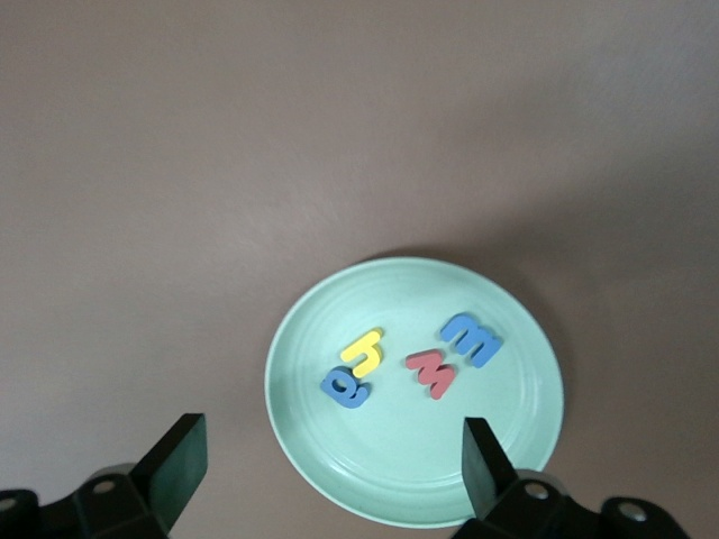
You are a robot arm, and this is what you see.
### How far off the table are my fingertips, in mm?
149 mm

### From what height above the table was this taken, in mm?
292 mm

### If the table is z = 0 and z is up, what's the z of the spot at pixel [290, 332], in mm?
19 mm

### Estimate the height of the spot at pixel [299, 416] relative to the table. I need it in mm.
15 mm

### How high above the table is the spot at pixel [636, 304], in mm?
0 mm

